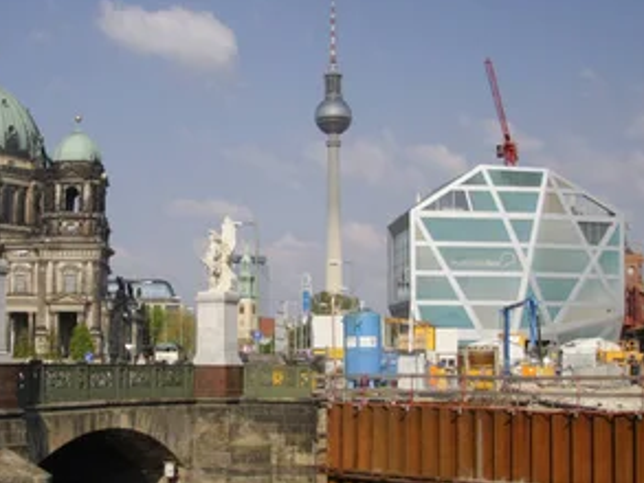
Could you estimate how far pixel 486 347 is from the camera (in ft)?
241

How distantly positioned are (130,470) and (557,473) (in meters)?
16.9

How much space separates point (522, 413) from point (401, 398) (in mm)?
7032

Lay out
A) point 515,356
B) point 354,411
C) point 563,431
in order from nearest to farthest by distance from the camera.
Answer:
point 563,431, point 354,411, point 515,356

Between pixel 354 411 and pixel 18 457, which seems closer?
pixel 18 457

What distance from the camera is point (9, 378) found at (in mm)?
27618

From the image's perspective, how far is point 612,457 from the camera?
1225 inches

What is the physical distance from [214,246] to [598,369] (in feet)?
71.1

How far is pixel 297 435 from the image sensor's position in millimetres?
39833

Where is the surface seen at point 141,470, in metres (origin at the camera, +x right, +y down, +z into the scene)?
(-6.85, 8.73, 40.65)

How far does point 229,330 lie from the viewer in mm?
39869

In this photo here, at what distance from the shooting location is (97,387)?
111 ft

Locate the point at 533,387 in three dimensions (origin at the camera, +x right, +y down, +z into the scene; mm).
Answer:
(9256, 6437, 47912)

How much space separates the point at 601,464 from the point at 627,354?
3308 centimetres

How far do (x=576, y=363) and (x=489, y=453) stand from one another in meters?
33.2

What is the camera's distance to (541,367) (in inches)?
2067

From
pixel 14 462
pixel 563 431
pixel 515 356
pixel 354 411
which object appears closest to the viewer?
pixel 14 462

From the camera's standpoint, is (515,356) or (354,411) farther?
(515,356)

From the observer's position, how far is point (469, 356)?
60.8 m

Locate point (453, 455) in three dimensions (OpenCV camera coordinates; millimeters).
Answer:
(4186, 6817, 34446)

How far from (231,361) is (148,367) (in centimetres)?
386

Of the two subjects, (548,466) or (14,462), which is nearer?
(14,462)

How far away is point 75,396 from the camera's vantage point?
1274 inches
